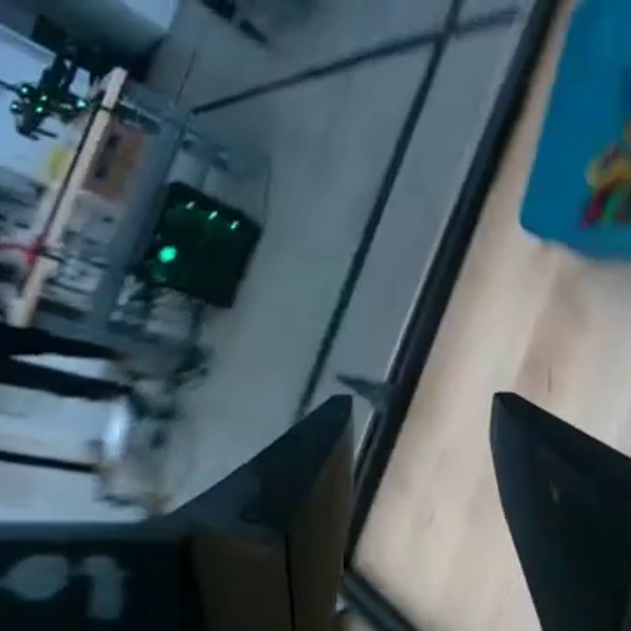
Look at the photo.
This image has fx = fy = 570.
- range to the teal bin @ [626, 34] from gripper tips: 15.5 inches
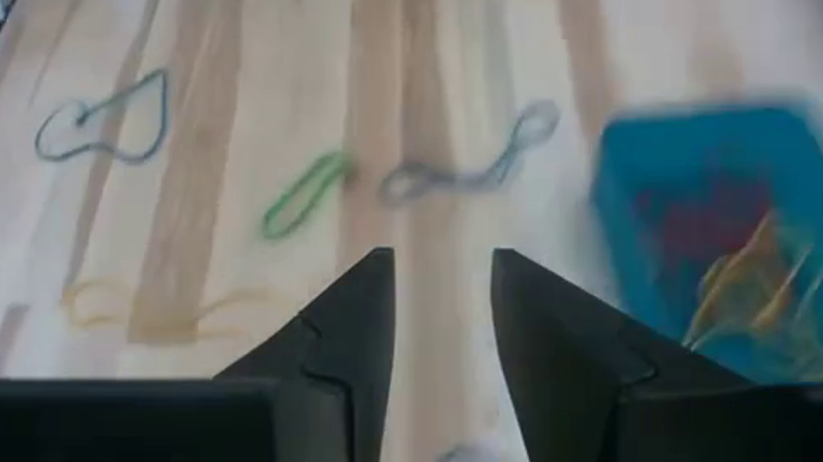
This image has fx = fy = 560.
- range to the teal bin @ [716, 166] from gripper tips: 13.2 inches
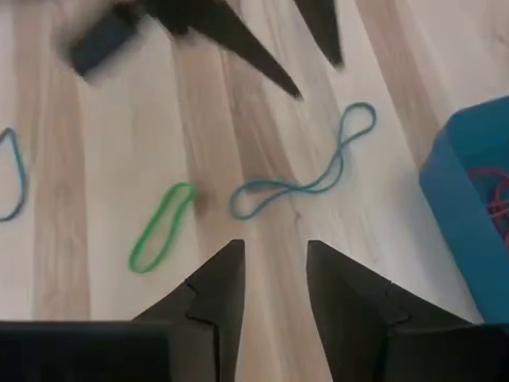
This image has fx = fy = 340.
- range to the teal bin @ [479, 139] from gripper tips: 8.2 inches
